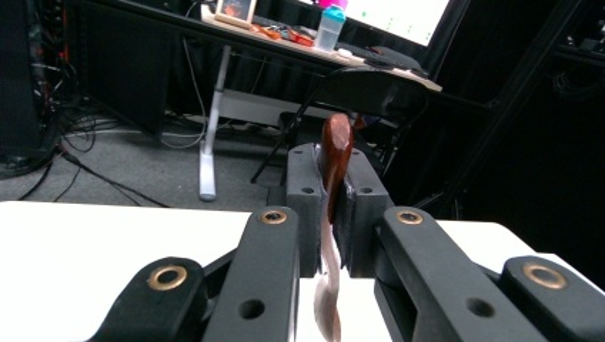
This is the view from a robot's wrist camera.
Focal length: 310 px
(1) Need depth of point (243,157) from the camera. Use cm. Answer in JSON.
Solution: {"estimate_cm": 176.8}
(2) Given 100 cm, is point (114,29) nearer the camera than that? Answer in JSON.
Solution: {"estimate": false}
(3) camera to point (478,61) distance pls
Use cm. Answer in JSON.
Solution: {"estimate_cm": 117.5}
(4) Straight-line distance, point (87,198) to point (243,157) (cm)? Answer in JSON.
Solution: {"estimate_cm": 78.5}
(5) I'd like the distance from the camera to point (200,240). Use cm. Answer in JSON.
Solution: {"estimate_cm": 34.3}
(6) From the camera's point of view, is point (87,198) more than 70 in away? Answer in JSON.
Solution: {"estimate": false}
